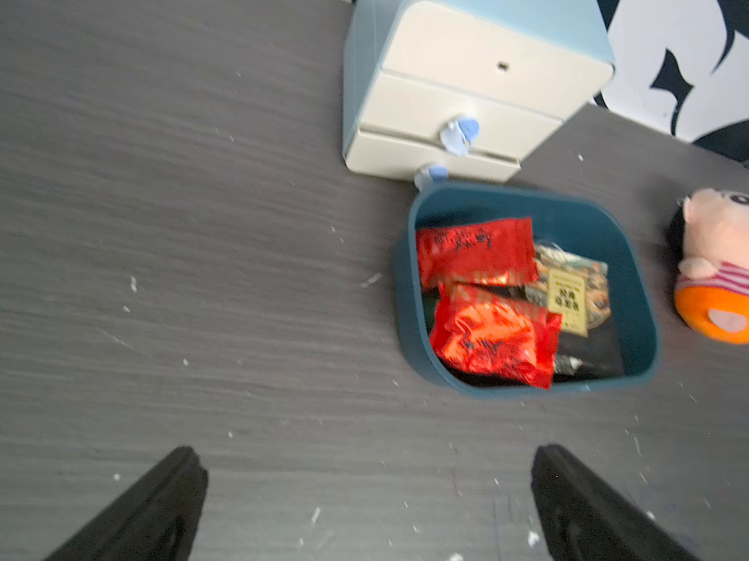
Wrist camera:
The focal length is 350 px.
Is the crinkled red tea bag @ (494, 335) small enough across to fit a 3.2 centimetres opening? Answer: No.
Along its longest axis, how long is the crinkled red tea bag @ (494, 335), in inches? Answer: 3.5
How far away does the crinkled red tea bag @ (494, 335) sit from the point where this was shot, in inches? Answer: 10.2
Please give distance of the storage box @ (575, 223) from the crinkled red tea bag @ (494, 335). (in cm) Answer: 18.8
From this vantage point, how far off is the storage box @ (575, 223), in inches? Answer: 14.4
